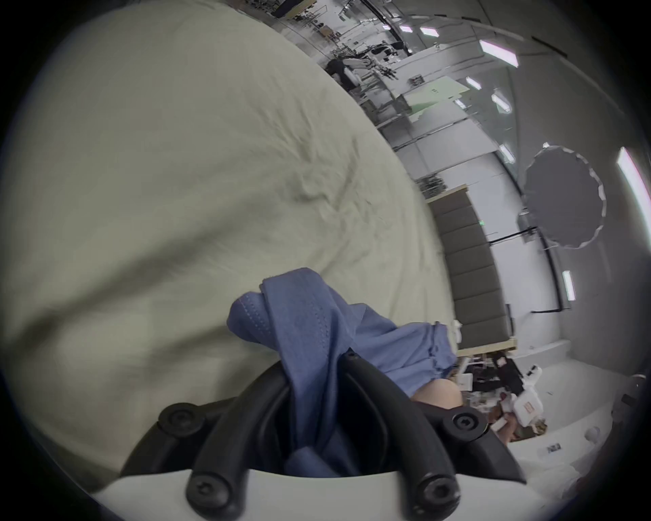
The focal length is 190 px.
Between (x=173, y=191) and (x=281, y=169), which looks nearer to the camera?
(x=173, y=191)

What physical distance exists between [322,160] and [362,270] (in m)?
0.188

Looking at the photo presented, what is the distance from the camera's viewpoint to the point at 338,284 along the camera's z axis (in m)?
0.227

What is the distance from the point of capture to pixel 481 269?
962mm

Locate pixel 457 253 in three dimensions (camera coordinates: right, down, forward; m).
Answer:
(0.892, -0.056, 1.108)

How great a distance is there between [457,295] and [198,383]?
4.363 feet

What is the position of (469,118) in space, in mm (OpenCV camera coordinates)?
(2529, -2515, 2128)

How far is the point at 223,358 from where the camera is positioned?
113 millimetres

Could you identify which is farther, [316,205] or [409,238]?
[409,238]

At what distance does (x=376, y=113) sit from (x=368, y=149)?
15.983 ft

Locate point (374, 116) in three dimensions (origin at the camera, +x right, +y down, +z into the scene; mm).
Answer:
(1169, -3493, 3697)

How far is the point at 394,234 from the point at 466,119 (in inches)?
148.74

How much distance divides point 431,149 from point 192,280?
144.07 inches

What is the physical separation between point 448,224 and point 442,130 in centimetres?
268.7

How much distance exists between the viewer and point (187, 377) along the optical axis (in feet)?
0.292

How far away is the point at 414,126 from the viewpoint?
2.946 m

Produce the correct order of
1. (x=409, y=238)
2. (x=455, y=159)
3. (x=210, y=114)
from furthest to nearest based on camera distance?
(x=455, y=159)
(x=409, y=238)
(x=210, y=114)

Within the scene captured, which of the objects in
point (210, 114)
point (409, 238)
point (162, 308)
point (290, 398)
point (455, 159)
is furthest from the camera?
point (455, 159)

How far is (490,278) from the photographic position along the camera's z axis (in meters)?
0.906

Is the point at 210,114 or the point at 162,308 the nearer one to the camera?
the point at 162,308

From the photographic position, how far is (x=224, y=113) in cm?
15.9

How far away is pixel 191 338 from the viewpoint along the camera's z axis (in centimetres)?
10.0

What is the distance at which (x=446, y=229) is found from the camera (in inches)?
47.68
